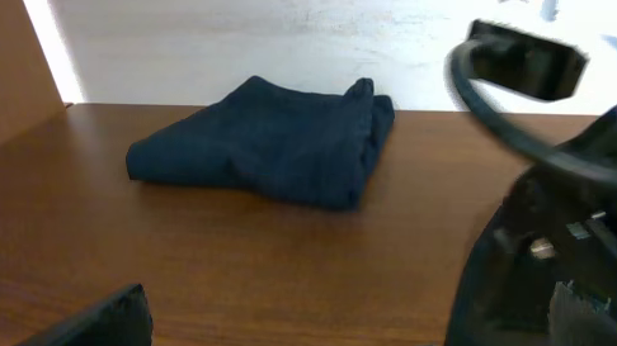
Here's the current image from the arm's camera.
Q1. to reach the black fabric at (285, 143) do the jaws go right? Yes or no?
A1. no

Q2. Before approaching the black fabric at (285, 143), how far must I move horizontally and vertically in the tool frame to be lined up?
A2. left 3.1 inches; down 4.8 inches

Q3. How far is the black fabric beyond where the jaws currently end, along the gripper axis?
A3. ~14.3 inches

